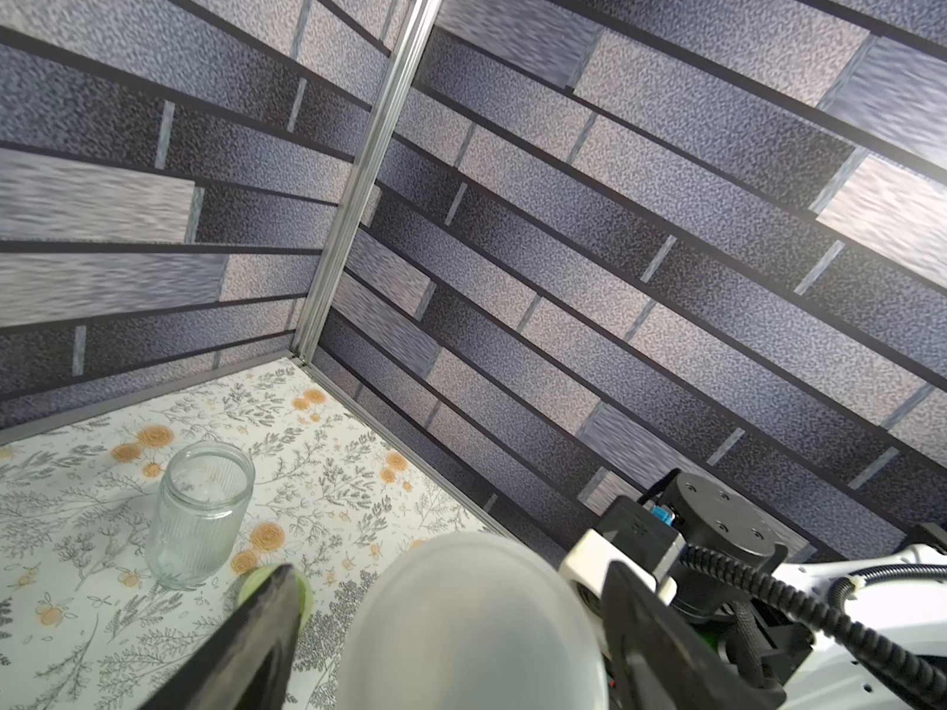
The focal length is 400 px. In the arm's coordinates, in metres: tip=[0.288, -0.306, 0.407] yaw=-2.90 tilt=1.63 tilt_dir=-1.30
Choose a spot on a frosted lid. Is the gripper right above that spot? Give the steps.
Frosted lid: pixel (473, 661)
Spot straight below the gripper: (446, 578)
Offset right in the image ≈ 0.005 m
Offset up in the image ≈ -0.016 m
Image right, in the arm's axes = (cos(yaw), sin(yaw)) = (cos(-2.90), sin(-2.90)) = (-0.971, -0.239)
Image up, in the arm's axes = (-sin(yaw), cos(yaw)) = (0.239, -0.971)
Move = offset right * image right + offset up * image up = 0.005 * (-0.971, -0.239) + (-0.016) * (0.239, -0.971) = (-0.009, 0.014) m
Goal = tip + move = (0.288, -0.306) + (-0.009, 0.014) = (0.279, -0.292) m
Distance to move = sqrt((-0.009)^2 + 0.014^2) = 0.017 m
Lined up (within 0.02 m)? 0.017 < 0.02, so yes
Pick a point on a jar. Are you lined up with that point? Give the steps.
Jar: pixel (209, 477)
Spot straight below the gripper: (446, 578)
Offset right in the image ≈ -0.140 m
Offset up in the image ≈ 0.236 m
Image right, in the arm's axes = (cos(yaw), sin(yaw)) = (cos(-2.90), sin(-2.90)) = (-0.971, -0.239)
Image up, in the arm's axes = (-sin(yaw), cos(yaw)) = (0.239, -0.971)
Move = offset right * image right + offset up * image up = -0.140 * (-0.971, -0.239) + 0.236 * (0.239, -0.971) = (0.192, -0.196) m
Goal = tip + move = (0.288, -0.306) + (0.192, -0.196) = (0.480, -0.502) m
Distance to move = sqrt(0.192^2 + (-0.196)^2) = 0.274 m
Lined up (within 0.02 m)? 0.274 >= 0.02, so no
